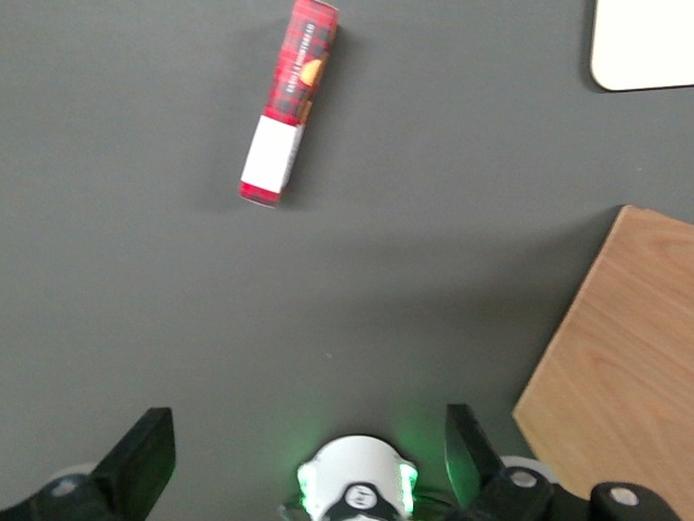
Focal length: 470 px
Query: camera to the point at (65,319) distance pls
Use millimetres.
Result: 658 millimetres from the camera.
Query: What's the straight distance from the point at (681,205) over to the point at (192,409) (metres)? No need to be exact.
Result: My estimate is 0.76 metres.
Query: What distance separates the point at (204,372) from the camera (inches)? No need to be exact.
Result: 27 inches, roughly.
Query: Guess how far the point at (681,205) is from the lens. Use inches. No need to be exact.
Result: The point at (681,205) sits about 25 inches away.
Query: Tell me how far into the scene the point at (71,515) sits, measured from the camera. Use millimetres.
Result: Looks like 93 millimetres.
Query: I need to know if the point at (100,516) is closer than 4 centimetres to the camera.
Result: No
